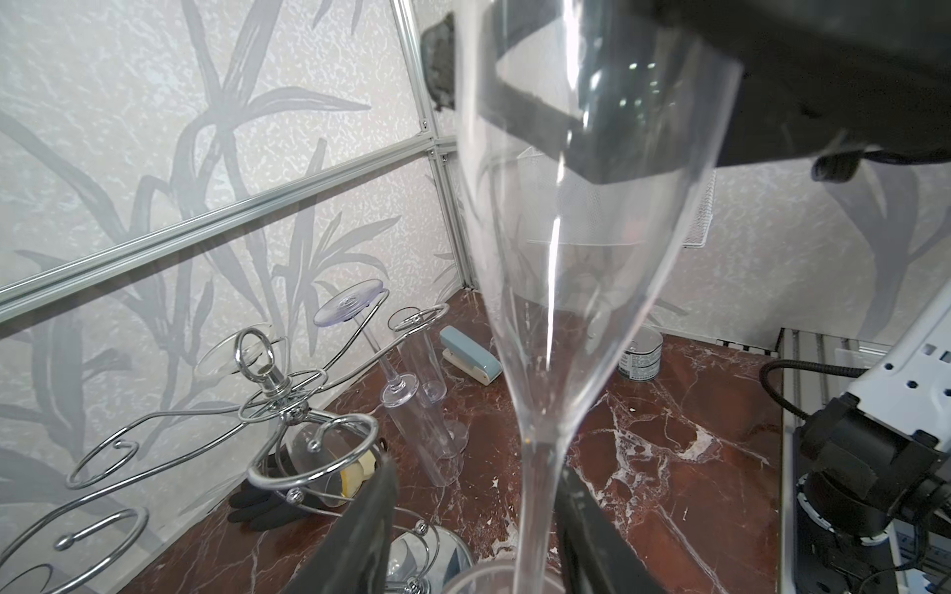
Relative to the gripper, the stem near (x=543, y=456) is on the right.
